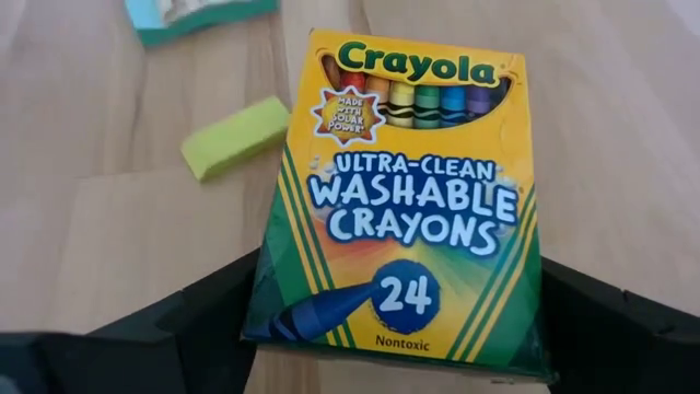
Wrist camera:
> distance camera the yellow-green crayon box at (397,278)
8 centimeters
> Would a ruler show the yellow-green crayon box at (397,278) as wider than 3 centimeters?
Yes
